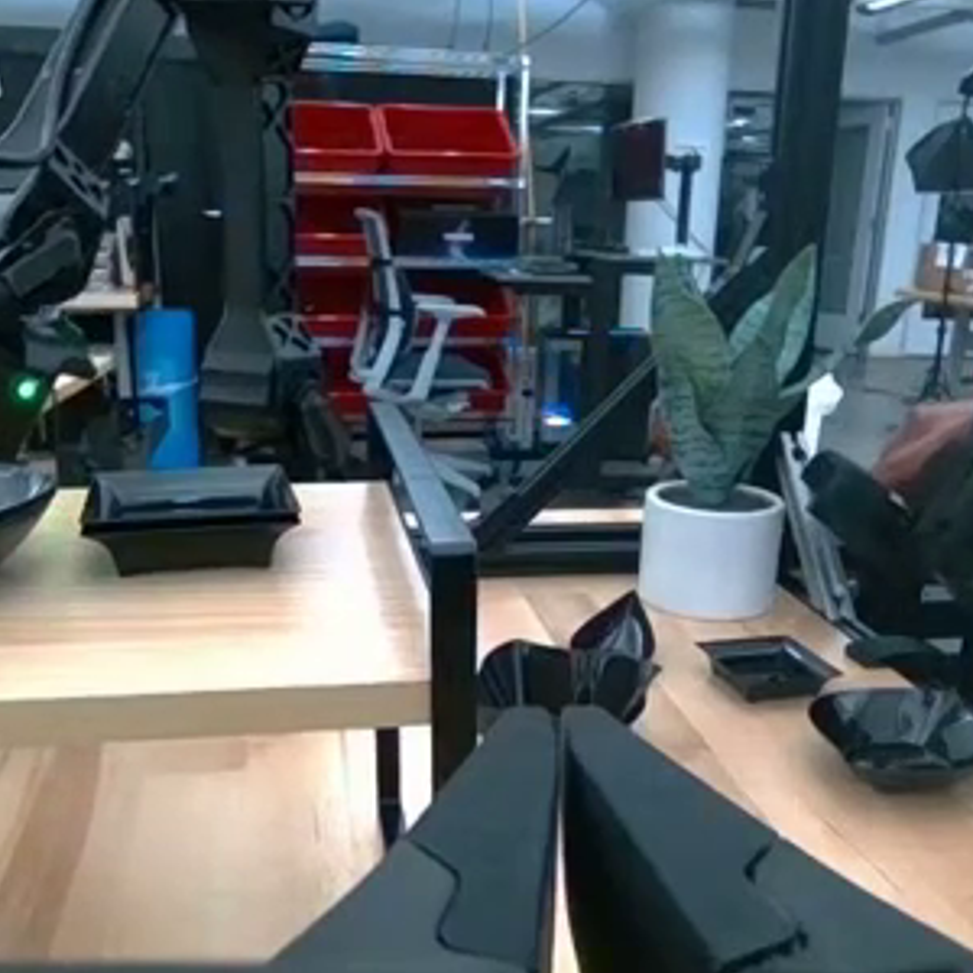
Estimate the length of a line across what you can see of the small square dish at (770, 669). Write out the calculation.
Actual span ≈ 6.7 cm
Opposite edges: (714, 674), (824, 664)
Span in the image = √((824 - 714)² + (674 - 664)²) = 110 px
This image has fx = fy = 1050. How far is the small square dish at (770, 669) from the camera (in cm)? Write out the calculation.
Distance = focal length · actual span / span in the image = 1050 · 6.7 / 110 = 64.0 cm
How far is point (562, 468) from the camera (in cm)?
77.2
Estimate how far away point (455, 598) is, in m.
0.234
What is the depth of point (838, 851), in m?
0.452
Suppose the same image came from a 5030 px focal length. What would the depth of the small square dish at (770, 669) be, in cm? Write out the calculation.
Distance = focal length · actual span / span in the image = 5030 · 6.7 / 110 = 306.4 cm
